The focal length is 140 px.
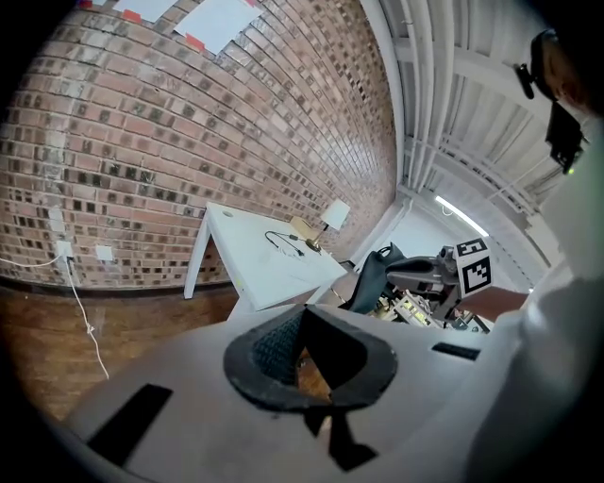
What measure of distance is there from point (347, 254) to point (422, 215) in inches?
87.82

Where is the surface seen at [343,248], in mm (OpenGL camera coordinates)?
(831, -259, -2881)

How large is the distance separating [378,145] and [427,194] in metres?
2.40

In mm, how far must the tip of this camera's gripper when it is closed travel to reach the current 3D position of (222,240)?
490

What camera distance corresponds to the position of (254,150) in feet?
2.11

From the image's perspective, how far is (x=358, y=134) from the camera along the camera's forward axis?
1040 mm

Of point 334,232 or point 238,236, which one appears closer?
point 238,236

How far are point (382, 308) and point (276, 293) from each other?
3258 millimetres

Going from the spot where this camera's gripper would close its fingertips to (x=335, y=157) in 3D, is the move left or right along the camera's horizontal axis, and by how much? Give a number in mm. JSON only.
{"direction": "right", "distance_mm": 256}

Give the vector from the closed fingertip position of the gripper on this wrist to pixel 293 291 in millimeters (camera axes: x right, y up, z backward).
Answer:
(-43, -140, -371)

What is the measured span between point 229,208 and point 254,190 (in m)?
0.18

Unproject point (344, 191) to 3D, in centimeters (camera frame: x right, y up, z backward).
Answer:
(46.3, 48.7, -149.9)

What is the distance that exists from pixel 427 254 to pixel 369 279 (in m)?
3.30

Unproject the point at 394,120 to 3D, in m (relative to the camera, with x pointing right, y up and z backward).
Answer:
(1.075, 1.357, -1.214)

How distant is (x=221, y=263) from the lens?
96.2 cm

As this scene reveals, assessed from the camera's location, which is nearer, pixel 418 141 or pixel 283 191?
pixel 283 191

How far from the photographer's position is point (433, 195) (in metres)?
2.56

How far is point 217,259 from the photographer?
3.000 feet

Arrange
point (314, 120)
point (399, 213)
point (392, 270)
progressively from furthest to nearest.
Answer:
point (399, 213), point (314, 120), point (392, 270)

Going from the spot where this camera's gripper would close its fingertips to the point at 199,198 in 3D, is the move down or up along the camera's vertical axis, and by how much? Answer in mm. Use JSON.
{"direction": "up", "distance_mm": 240}

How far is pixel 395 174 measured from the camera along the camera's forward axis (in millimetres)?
2400

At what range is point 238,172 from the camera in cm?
66.2

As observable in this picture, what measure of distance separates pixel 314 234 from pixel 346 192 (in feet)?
2.48

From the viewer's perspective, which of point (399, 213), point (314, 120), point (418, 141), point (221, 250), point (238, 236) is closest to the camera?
point (221, 250)

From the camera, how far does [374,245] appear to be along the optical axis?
3576 mm

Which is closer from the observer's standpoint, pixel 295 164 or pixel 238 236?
pixel 238 236

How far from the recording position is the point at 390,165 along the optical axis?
192.2cm
